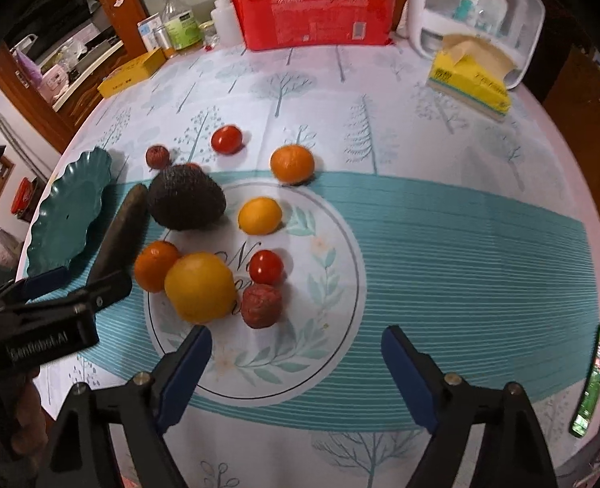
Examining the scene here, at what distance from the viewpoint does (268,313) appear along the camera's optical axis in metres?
0.159

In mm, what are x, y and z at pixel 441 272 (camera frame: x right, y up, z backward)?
(119, -22, -182)

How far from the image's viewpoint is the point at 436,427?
48 millimetres

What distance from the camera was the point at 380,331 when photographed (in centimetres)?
17.0

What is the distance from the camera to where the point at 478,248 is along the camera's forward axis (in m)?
0.187

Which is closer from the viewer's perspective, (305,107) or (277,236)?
(277,236)

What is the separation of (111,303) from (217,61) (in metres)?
0.472

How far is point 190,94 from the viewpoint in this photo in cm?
32.0

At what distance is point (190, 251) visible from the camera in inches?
8.23

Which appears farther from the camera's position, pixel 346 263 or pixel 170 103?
pixel 170 103

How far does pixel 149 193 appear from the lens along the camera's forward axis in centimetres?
17.9

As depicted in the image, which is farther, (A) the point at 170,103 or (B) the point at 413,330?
(A) the point at 170,103

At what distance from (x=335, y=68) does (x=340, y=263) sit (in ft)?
1.035

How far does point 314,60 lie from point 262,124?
0.188m

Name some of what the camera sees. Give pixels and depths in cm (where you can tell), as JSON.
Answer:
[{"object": "dark red fruit", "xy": [260, 298], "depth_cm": 16.0}, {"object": "mandarin", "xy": [290, 163], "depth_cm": 19.9}, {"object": "tomato", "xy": [225, 140], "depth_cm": 23.1}, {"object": "phone", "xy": [590, 386]}, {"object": "yellow citrus", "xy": [200, 284], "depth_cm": 15.0}, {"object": "yellow tissue box", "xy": [469, 80]}]

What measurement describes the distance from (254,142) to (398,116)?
177 mm

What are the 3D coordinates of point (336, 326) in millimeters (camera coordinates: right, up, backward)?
(27, -61, -175)

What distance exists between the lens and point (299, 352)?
0.170 m
